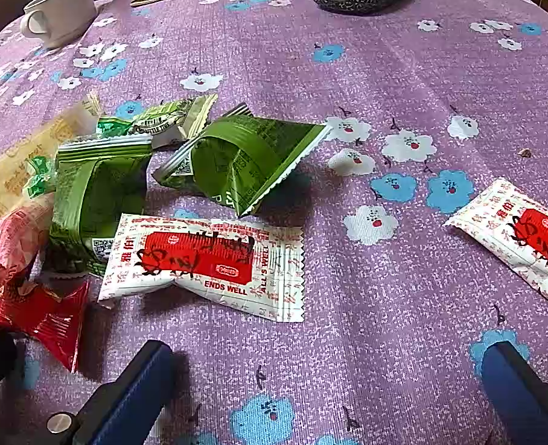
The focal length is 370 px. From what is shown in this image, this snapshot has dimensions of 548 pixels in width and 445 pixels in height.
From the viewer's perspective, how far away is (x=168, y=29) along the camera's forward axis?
294 millimetres

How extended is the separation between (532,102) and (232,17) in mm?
249

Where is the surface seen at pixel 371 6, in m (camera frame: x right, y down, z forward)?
(0.073, -0.178, 0.259)

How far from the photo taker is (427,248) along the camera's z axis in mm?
131

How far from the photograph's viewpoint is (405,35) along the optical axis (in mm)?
239

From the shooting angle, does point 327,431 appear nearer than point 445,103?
Yes

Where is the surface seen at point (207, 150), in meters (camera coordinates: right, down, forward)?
(-0.027, -0.028, 0.143)

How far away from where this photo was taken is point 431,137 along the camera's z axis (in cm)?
16.9

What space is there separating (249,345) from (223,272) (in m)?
0.026

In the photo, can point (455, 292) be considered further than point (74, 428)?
Yes

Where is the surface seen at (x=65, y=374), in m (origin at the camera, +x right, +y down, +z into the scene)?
(-0.081, 0.055, 0.116)

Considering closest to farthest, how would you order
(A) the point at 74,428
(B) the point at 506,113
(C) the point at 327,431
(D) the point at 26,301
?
(A) the point at 74,428, (C) the point at 327,431, (D) the point at 26,301, (B) the point at 506,113

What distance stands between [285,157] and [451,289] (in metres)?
0.078

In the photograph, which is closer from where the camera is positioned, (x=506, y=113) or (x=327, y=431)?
(x=327, y=431)

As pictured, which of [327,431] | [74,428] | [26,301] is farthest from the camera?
[26,301]

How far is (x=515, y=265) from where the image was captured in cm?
11.4

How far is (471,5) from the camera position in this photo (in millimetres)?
277

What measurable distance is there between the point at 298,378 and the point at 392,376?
2.9 centimetres

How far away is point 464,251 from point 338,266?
0.163 feet

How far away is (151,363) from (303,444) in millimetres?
50

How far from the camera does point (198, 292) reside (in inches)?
4.74

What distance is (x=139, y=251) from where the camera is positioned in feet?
0.404

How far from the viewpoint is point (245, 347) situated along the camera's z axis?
0.117 m
